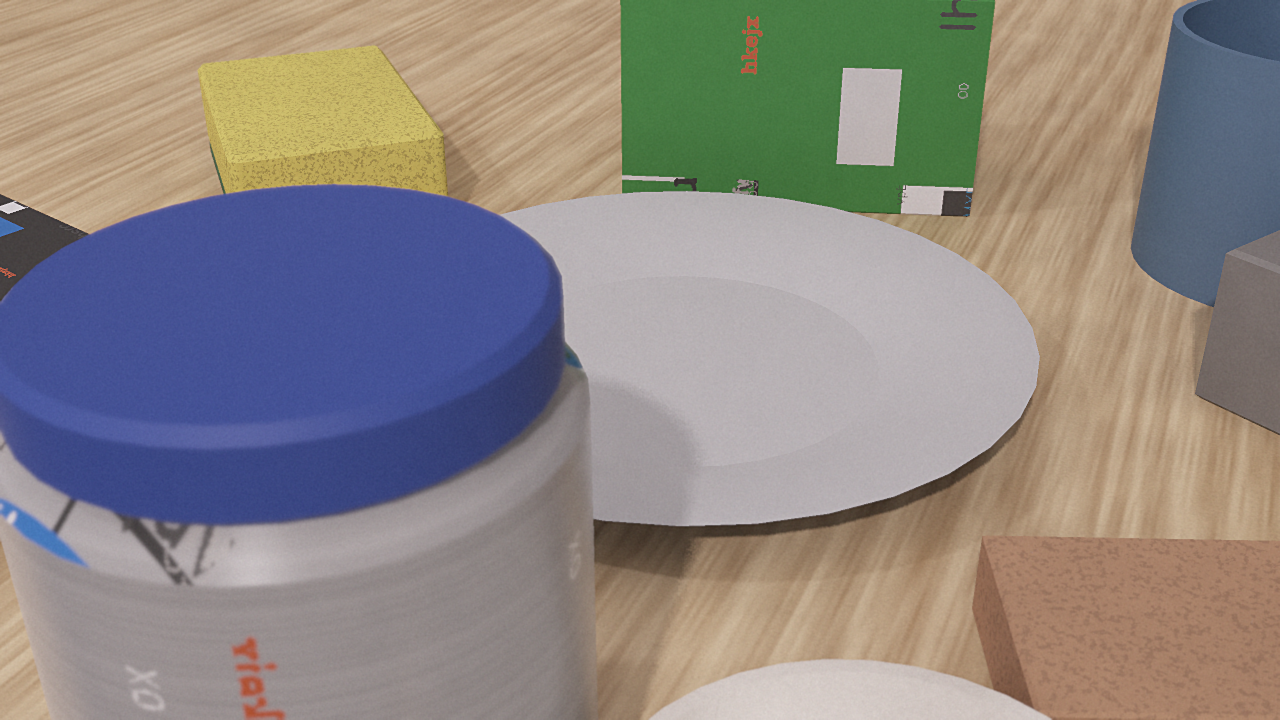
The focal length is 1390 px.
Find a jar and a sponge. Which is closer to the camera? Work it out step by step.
Jar: pixel (300, 465), depth ≈ 17.0 cm
Sponge: pixel (319, 123), depth ≈ 47.9 cm
Depths: 17.0 < 47.9
Closer: jar
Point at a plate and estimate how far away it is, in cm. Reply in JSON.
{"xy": [775, 354], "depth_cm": 40.2}
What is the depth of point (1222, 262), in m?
0.429
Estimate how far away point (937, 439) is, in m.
0.344
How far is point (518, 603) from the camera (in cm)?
19.6
